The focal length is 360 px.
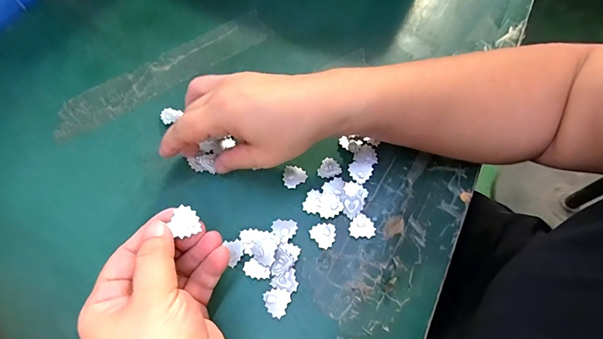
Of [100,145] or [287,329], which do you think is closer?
[287,329]

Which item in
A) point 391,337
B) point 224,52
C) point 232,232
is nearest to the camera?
point 391,337

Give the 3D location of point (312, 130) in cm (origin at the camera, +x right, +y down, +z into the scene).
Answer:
(0.7, -2.7, 25.2)

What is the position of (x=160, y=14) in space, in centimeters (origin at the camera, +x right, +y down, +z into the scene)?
(-15.6, -17.1, 39.9)

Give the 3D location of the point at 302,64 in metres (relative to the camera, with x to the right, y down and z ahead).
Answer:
(0.001, -0.106, 0.363)

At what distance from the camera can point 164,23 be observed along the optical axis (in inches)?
15.44

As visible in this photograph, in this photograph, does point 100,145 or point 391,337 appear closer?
point 391,337

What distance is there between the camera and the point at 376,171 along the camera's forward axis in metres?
0.308

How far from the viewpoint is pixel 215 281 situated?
235mm

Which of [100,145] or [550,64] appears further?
[100,145]

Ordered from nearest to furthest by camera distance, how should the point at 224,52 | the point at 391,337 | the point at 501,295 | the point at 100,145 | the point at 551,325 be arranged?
the point at 551,325 < the point at 501,295 < the point at 391,337 < the point at 100,145 < the point at 224,52

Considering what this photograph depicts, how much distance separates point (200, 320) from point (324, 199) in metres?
0.139

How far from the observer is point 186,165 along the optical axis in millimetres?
313

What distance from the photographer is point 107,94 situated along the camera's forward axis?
34.9 cm

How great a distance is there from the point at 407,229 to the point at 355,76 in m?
0.127

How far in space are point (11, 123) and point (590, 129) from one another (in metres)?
0.474

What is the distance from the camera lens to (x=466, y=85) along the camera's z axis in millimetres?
266

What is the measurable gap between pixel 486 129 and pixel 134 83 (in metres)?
0.318

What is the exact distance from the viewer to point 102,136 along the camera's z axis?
0.332 m

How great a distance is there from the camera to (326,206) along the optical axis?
0.960 feet

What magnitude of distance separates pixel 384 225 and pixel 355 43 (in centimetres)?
19.4

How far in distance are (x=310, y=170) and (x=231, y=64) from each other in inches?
5.59

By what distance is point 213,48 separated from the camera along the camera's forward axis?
37.2 cm
